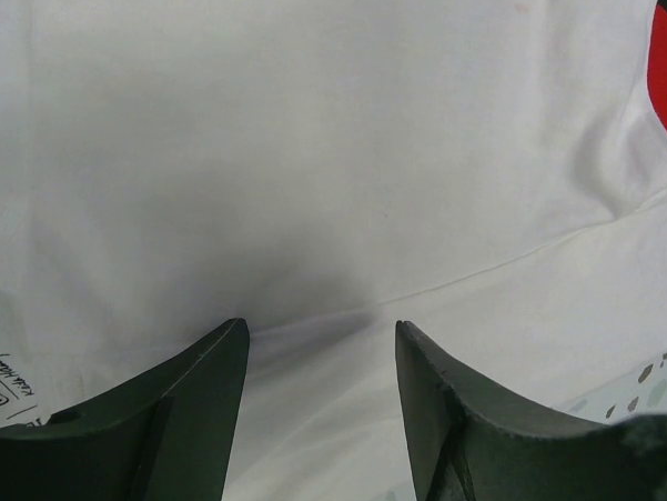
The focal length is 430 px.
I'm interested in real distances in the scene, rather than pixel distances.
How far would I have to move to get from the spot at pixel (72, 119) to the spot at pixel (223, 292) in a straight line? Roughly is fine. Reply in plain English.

The distance of the spot at pixel (72, 119) from the spot at pixel (223, 292) is about 7cm.

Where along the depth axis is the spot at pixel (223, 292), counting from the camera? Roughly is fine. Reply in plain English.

The z-distance from the camera to the spot at pixel (223, 292) is 15cm.

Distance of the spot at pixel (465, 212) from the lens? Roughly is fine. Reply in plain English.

The spot at pixel (465, 212) has a depth from the camera of 17cm.

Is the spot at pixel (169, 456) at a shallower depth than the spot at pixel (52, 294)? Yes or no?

Yes.

